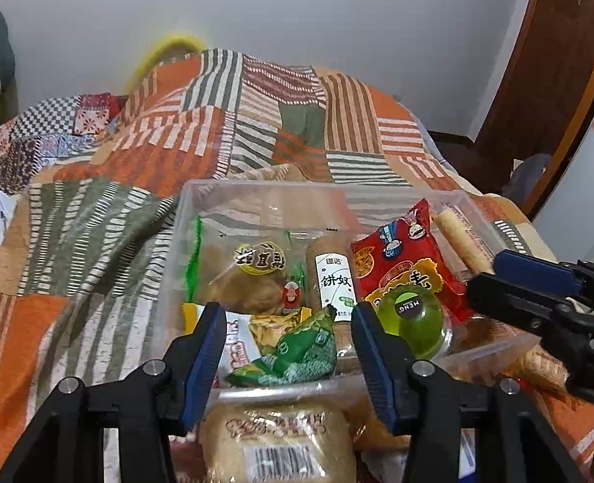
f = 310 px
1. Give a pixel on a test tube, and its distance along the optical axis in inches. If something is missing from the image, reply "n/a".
n/a
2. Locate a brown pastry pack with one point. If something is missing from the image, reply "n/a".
(250, 279)
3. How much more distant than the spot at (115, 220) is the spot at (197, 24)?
by 33.1 inches
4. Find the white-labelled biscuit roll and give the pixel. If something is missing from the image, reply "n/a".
(335, 283)
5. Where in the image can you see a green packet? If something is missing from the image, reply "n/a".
(290, 353)
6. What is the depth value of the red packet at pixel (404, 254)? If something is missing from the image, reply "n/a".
Roughly 8.7 inches.
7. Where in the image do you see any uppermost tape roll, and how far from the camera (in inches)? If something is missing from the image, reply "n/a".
n/a
